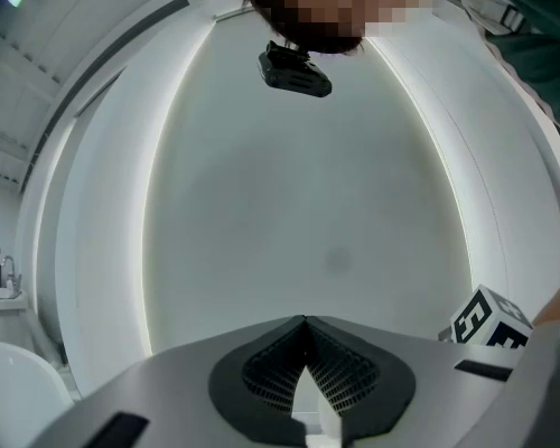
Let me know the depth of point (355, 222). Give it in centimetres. about 30 cm
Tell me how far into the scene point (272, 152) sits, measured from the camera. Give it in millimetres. about 364 mm
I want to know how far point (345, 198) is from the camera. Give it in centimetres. about 31 cm
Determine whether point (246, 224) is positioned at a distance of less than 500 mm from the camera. yes
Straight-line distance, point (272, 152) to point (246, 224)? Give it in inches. about 7 in
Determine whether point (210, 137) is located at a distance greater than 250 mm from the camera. yes
